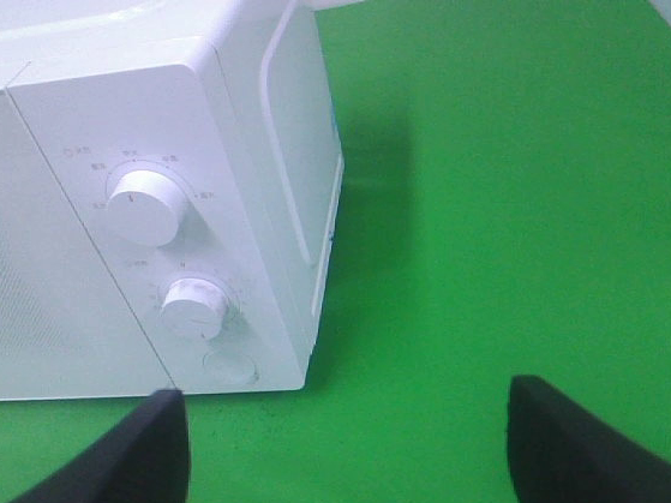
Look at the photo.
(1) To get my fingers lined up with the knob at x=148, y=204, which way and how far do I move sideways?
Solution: Roughly 9.3cm left.
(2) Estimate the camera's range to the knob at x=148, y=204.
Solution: It's roughly 29.2cm from the lens.
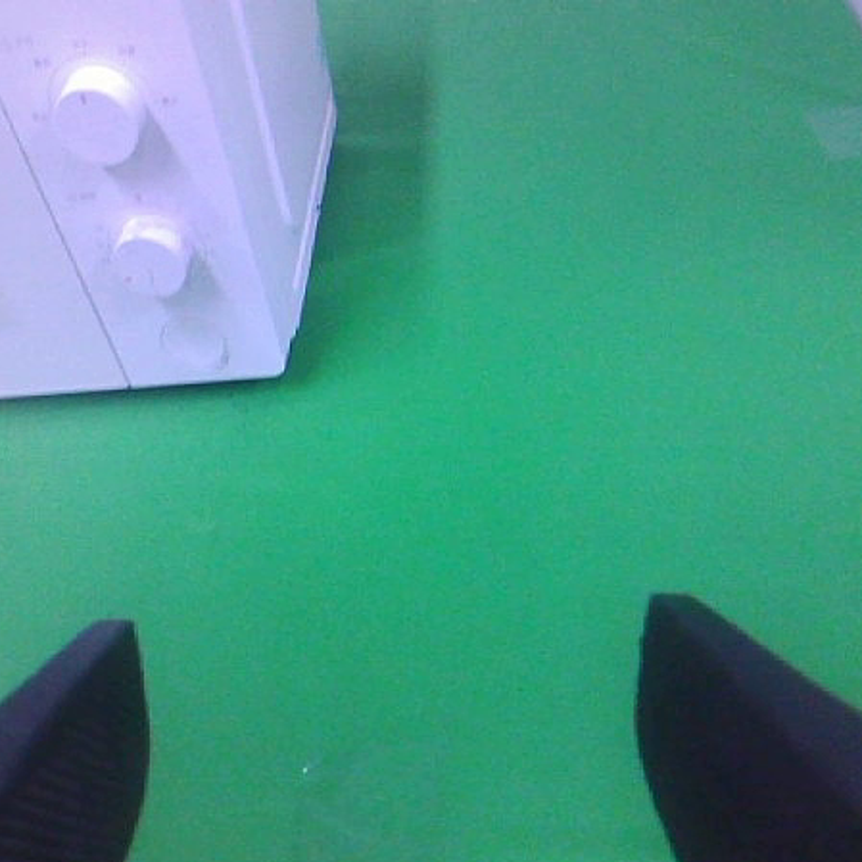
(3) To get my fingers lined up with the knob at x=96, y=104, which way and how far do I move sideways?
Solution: Roughly 11.2cm left.
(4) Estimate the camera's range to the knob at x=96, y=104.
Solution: It's roughly 40.5cm from the lens.
